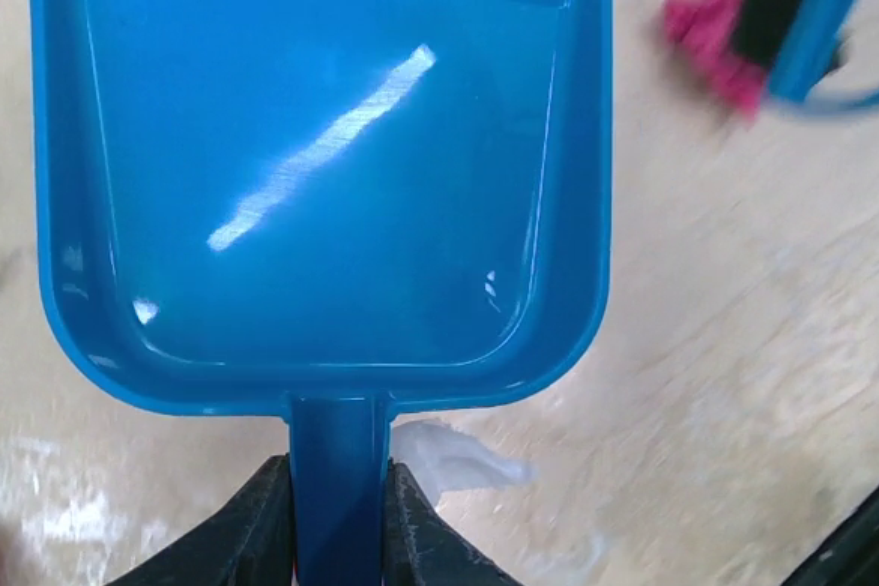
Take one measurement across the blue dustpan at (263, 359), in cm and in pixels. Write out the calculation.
Physical span ≈ 10.7 cm
Edges: (71, 359), (576, 359)
Span in pixels = 576 − 71 = 505 px
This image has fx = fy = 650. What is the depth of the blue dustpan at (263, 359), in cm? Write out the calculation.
Distance = focal length × physical span ÷ span in pixels = 650 × 10.7 ÷ 505 = 13.8 cm
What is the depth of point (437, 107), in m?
0.146
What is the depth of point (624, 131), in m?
0.295
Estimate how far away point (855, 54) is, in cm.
31.0
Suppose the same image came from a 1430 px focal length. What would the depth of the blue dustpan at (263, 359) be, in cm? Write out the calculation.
Distance = focal length × physical span ÷ span in pixels = 1430 × 10.7 ÷ 505 = 30.3 cm
